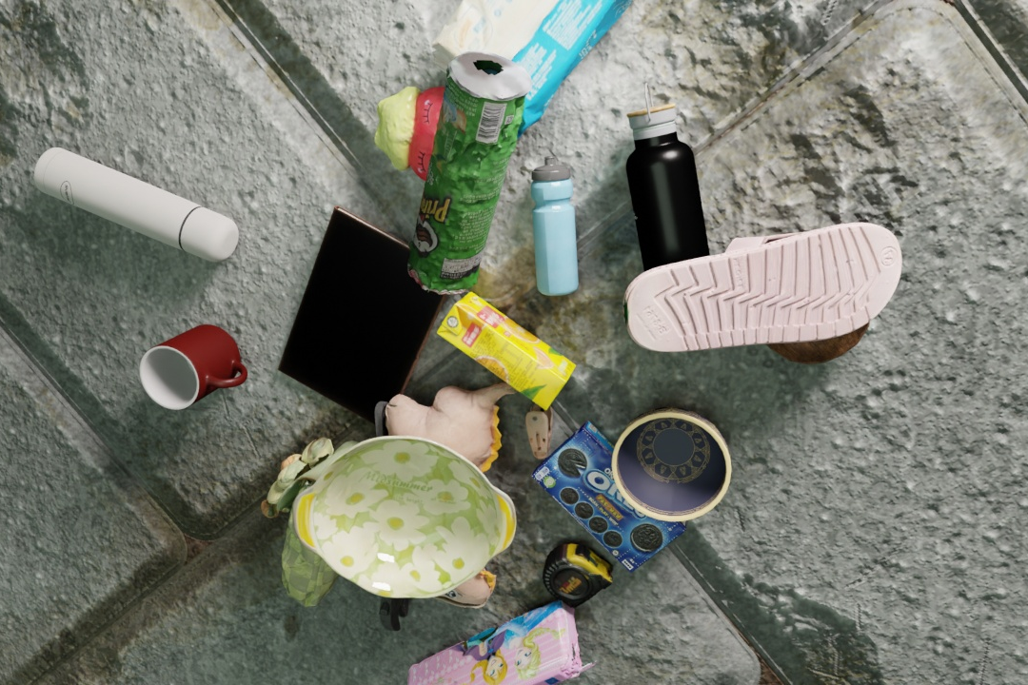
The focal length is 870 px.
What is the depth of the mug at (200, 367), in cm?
96.1
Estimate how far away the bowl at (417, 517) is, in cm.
88.0
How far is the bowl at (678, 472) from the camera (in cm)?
86.0
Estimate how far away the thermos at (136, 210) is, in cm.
93.7
